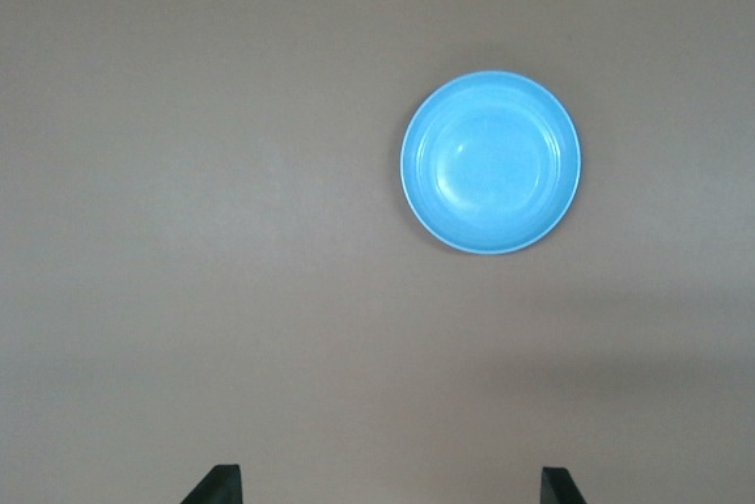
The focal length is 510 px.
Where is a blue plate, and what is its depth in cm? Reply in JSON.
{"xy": [490, 151], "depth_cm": 58.1}
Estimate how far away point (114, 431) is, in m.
0.639
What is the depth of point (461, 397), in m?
0.618
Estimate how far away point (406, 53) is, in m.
0.577
